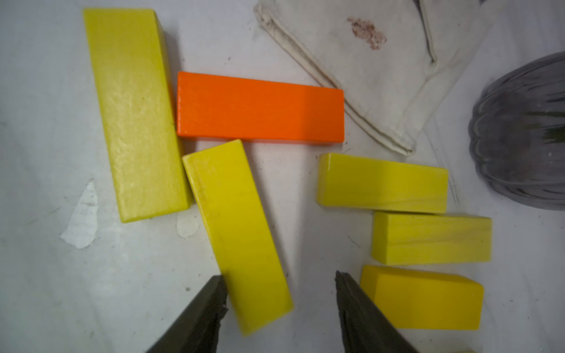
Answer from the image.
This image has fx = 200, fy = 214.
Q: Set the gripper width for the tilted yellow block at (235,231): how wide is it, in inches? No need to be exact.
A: 1 in
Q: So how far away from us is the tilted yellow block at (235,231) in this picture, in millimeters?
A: 98 mm
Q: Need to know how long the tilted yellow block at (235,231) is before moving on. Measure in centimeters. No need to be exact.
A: 9 cm
